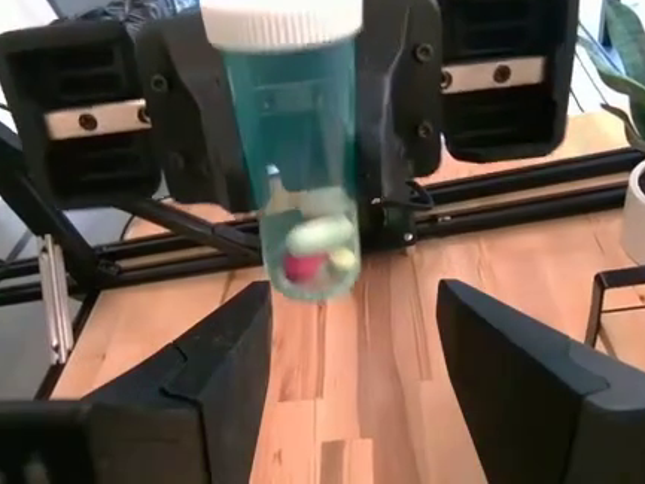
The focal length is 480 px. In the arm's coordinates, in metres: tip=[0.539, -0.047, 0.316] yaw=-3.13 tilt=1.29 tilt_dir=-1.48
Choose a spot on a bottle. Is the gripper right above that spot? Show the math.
Bottle: pixel (285, 143)
Spot straight below the gripper: below the image
Offset right in the image ≈ -0.008 m
Offset up in the image ≈ 0.009 m
Image right, in the arm's axes = (cos(yaw), sin(yaw)) = (cos(-3.13), sin(-3.13)) = (-1.000, -0.012)
Image up, in the arm's axes = (-sin(yaw), cos(yaw)) = (0.012, -1.000)
Move = offset right × image right + offset up × image up = -0.008 × (-1.000, -0.012) + 0.009 × (0.012, -1.000) = (0.008, -0.009) m
Target = tip + move = (0.539, -0.047) + (0.008, -0.009) = (0.547, -0.056) m
Length of the move = √(0.008² + (-0.009)²) = 0.012 m
Lined up (within 0.02 m)? 0.012 < 0.02, so yes
